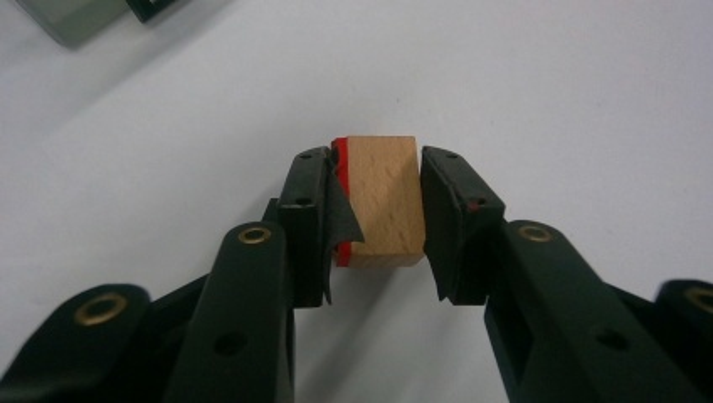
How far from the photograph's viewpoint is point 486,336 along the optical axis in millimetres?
111

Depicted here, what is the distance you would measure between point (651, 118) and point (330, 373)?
0.15 metres

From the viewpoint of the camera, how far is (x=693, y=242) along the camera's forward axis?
12.9 centimetres

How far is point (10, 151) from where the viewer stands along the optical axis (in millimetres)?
114

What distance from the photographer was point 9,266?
0.340ft

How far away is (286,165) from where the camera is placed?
0.399 feet

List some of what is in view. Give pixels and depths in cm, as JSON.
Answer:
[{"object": "small wooden block", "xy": [384, 200], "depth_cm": 9.7}]

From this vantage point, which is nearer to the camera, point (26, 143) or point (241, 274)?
point (241, 274)

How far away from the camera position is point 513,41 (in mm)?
148

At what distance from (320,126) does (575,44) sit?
0.374 feet

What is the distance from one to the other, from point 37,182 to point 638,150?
208 millimetres

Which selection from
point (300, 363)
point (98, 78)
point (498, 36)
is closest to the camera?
point (300, 363)

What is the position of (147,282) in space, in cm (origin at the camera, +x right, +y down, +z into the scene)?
(-6.1, 2.4, 10.6)

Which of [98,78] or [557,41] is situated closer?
[98,78]

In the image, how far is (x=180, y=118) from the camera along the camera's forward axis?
123 millimetres

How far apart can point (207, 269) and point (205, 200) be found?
2.2 cm

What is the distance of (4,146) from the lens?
114mm

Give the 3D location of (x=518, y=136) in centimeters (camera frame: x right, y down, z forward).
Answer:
(6.0, -2.4, 13.4)
